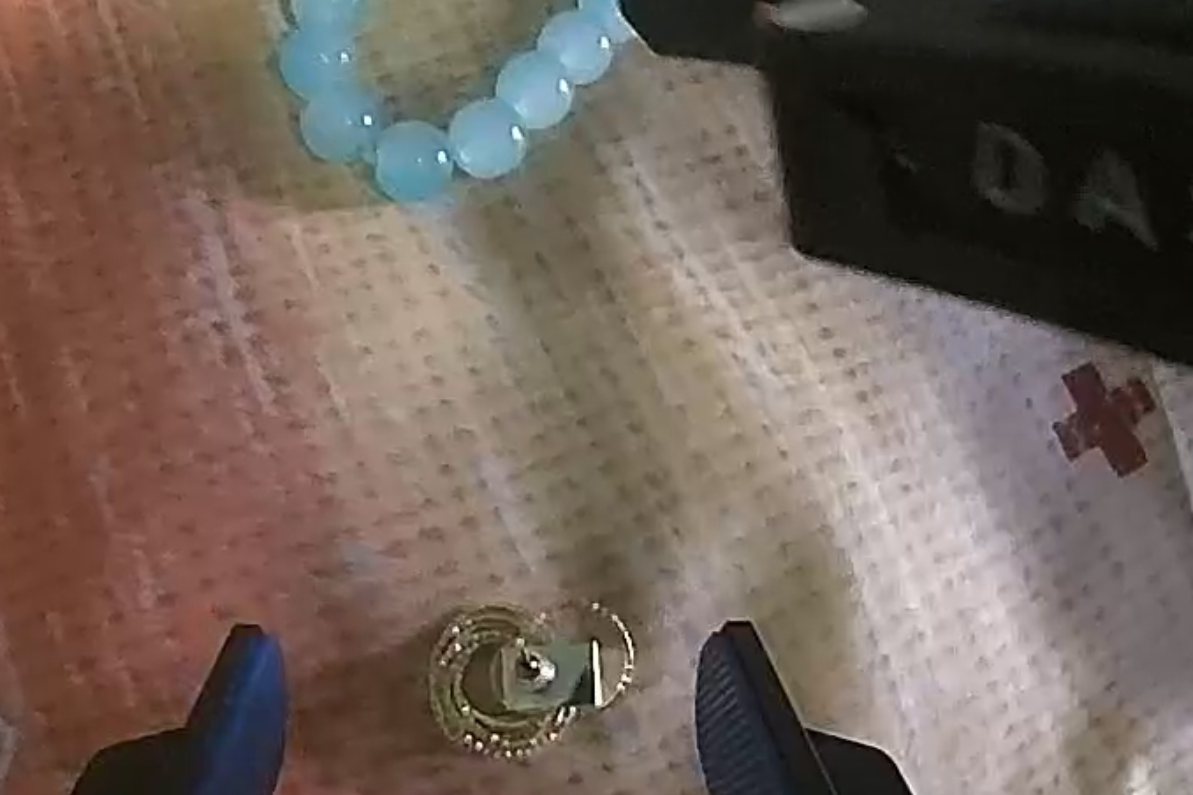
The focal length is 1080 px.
The distance between the lens and the gold charm is five inches.
Based on the photo, the length of the gold charm is estimated at one inch.
